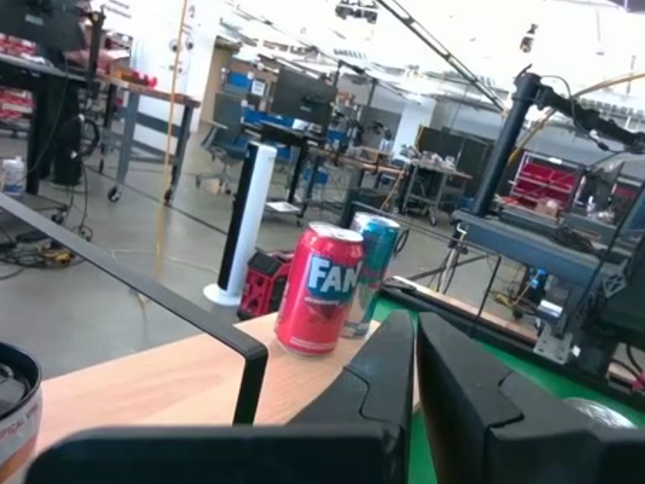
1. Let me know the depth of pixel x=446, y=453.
76 mm
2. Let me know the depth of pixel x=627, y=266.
599 mm
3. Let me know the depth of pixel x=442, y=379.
77 mm
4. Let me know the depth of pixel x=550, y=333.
707 mm
